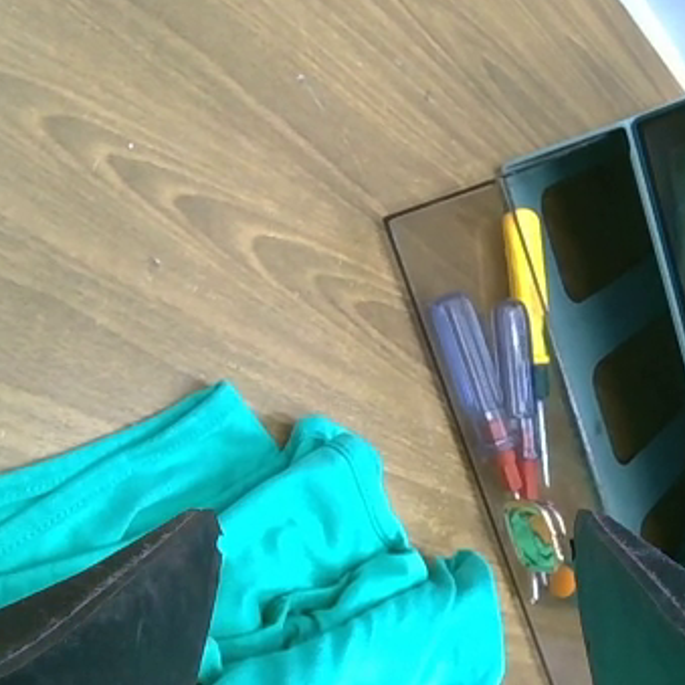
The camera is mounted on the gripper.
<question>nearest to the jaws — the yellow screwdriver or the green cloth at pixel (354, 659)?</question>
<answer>green cloth</answer>
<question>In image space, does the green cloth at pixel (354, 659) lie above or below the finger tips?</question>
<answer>below</answer>
